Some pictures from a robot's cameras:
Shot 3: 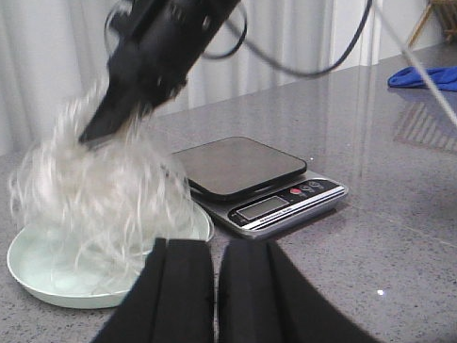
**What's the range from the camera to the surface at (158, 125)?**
83.1 cm

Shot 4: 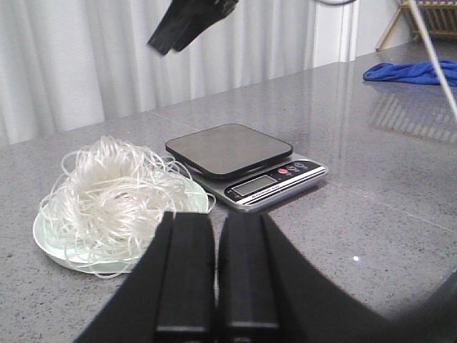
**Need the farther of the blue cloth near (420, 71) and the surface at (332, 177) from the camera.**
The blue cloth near (420, 71)

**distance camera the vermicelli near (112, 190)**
37.7 cm

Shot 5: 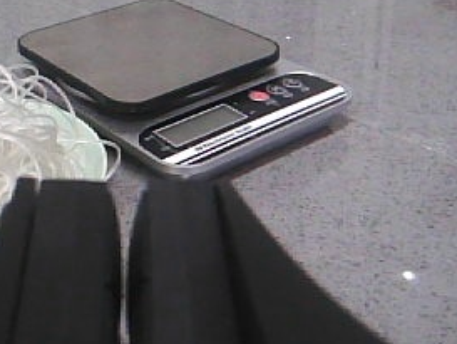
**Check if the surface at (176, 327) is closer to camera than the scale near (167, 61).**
Yes

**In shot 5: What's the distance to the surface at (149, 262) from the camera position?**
9.8 cm

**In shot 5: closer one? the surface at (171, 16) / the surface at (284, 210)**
The surface at (284, 210)

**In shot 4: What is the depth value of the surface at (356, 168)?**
55.2 cm

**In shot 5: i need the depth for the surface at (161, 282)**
9.5 cm

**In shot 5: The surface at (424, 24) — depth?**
67.0 cm

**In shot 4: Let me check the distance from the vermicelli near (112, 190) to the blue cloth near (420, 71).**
85.4 cm

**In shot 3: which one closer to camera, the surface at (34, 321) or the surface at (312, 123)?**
The surface at (34, 321)

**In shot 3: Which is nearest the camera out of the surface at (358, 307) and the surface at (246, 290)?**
The surface at (246, 290)

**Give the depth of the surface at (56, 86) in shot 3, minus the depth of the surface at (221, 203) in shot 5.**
63.5 cm

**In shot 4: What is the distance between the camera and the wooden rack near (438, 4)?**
133.6 cm

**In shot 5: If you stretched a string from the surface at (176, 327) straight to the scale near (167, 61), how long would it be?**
43.7 cm

